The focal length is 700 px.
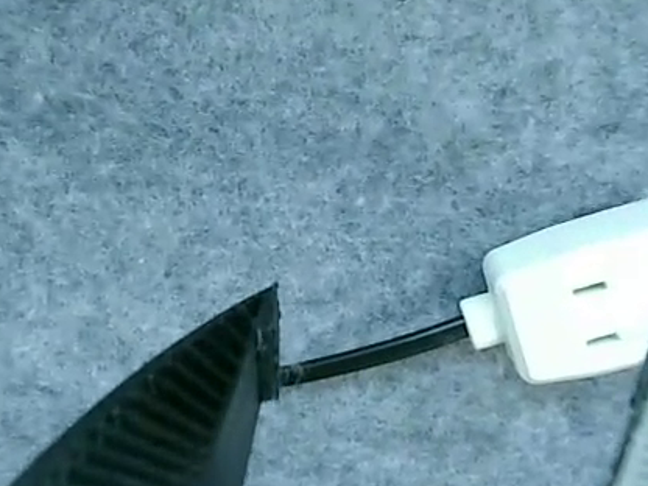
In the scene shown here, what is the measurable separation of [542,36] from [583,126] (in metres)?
0.022

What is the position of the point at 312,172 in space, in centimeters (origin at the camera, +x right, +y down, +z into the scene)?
(-0.3, -1.6, 16.1)

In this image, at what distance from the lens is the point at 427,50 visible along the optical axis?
0.153m

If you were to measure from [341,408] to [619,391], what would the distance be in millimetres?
67

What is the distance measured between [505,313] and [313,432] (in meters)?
0.060

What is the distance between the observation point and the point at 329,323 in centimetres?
17.1

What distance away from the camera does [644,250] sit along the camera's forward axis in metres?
0.142

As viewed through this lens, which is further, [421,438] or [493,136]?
[421,438]

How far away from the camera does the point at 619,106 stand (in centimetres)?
15.4

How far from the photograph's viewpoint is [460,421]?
0.177 m

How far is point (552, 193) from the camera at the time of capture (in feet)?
0.525

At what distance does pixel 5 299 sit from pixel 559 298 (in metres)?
0.130

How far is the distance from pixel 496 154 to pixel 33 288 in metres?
0.115

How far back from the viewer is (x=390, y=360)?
170mm

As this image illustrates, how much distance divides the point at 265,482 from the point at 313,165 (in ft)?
0.274

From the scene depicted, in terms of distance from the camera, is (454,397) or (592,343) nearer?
(592,343)

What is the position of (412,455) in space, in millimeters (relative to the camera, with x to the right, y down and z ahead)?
(22, 53, 180)

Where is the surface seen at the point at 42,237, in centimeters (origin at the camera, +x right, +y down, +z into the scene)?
(-6.7, -0.1, 16.8)

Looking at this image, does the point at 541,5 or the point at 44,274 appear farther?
the point at 44,274

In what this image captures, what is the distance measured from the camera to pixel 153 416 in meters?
0.098

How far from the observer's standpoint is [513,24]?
150mm
